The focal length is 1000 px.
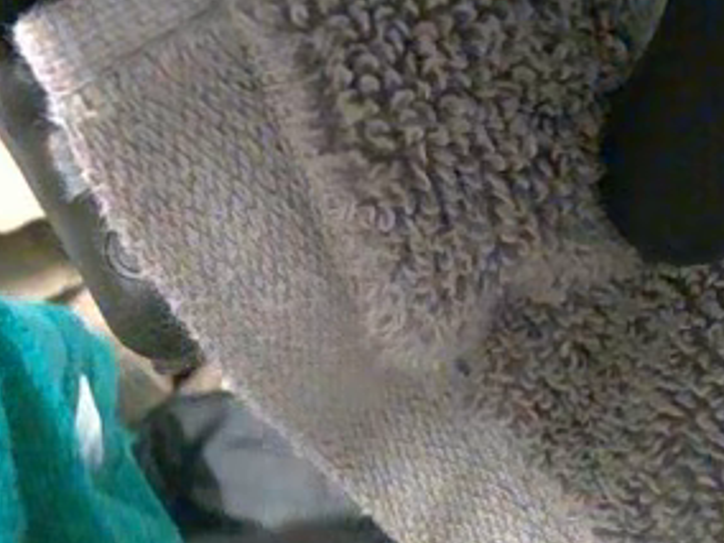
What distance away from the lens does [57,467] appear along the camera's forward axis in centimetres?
25.1

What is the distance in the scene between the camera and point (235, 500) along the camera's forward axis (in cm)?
31.7

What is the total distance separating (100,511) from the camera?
0.25 metres

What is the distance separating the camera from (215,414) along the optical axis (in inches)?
13.02
